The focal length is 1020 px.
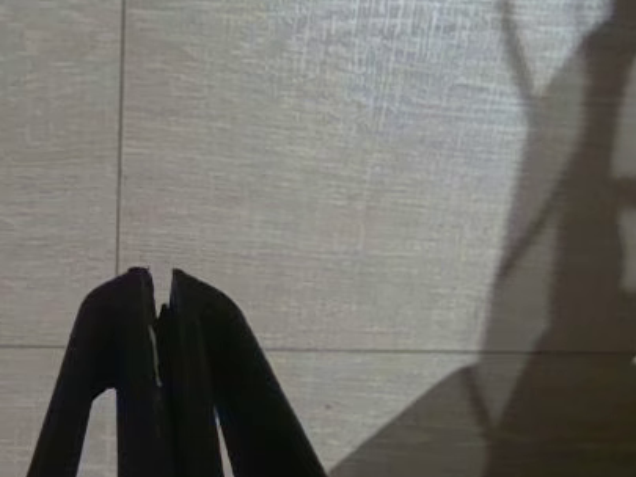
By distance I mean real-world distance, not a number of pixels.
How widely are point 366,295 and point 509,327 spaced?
0.067 metres

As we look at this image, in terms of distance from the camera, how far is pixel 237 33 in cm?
42.7

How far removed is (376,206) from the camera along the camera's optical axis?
461 millimetres

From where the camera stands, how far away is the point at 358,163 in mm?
453

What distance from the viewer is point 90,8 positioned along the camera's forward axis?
0.411 m

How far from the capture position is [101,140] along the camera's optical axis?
0.427 metres

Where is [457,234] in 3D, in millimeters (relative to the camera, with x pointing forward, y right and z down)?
(473, 58, -1)

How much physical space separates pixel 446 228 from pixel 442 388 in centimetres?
7.7

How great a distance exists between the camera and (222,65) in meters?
0.429

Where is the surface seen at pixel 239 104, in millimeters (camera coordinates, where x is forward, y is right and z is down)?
(435, -34, -56)

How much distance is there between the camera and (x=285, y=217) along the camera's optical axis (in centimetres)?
45.3

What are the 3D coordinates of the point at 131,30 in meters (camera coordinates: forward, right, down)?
(0.417, -0.076, -0.084)

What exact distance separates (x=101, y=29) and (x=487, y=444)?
0.264 m

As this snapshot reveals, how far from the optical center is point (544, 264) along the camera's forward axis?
48.5 cm

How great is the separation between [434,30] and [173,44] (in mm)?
105

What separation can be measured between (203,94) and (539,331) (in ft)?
0.619

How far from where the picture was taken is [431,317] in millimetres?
482
